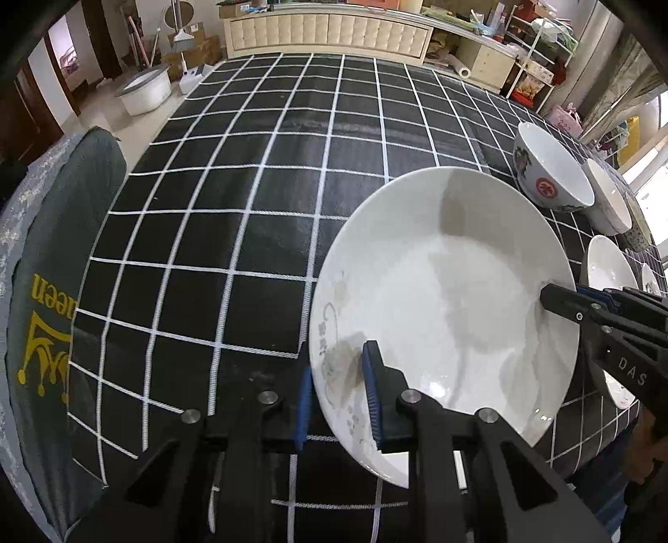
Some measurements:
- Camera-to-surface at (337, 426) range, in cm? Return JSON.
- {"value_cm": 8.9}
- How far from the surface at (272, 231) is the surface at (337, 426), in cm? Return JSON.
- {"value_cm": 12.5}
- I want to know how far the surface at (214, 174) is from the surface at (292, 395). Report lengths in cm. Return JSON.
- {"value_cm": 18.3}
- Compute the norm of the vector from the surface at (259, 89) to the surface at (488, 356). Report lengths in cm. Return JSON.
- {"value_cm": 35.2}
